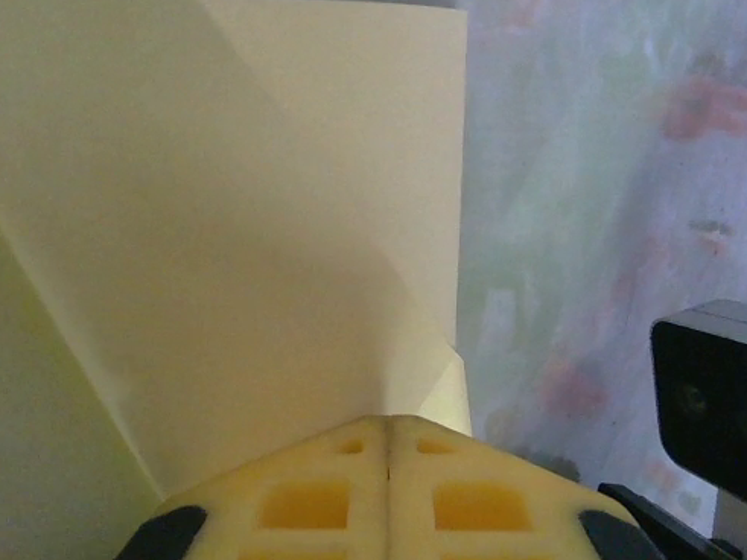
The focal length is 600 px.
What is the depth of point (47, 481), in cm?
6.1
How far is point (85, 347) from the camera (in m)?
0.061
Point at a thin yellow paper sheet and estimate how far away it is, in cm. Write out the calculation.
Position in the image: (197, 250)
Edges: (14, 249), (278, 91)
Apparent size = sqrt((278 - 14)^2 + (249 - 91)^2) = 308 px
True size ≈ 3.3 cm
Distance from the camera = focal length * true size / apparent size = 600 * 3.3 / 308 = 6.4 cm
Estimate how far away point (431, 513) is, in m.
0.064
